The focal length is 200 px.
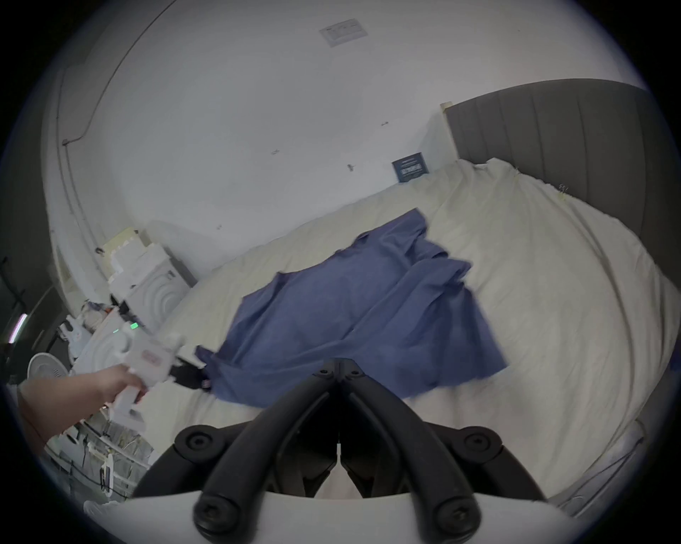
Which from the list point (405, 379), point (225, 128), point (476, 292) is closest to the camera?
point (405, 379)

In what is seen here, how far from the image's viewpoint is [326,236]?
745 mm

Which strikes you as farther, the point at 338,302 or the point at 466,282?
the point at 338,302

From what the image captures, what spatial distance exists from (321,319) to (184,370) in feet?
1.022

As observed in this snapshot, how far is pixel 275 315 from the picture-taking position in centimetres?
44.8

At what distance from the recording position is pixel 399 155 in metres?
0.946

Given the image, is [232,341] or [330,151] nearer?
[232,341]

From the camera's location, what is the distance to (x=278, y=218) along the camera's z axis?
1.195 meters

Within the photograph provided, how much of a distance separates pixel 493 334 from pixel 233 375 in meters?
0.456

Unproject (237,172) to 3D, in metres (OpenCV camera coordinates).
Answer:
(-0.632, -0.613, 1.037)

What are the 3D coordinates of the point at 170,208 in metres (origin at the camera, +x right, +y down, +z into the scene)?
(-1.345, -0.506, 1.165)

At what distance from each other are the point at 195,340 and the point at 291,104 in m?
1.196

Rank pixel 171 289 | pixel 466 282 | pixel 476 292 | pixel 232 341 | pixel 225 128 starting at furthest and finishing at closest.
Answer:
1. pixel 171 289
2. pixel 225 128
3. pixel 232 341
4. pixel 466 282
5. pixel 476 292

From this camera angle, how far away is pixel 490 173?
47.4cm

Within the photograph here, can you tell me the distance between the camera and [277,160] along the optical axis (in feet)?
3.282

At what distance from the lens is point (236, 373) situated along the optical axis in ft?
1.117

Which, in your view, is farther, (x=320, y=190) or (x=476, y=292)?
(x=320, y=190)

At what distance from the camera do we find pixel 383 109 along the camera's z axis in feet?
2.676

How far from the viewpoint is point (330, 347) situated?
305mm

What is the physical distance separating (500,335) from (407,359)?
0.130 metres

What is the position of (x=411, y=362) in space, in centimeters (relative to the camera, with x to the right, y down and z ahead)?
(9.0, 11.5, 22.9)

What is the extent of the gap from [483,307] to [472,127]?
0.769m

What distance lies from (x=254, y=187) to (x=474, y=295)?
1236mm
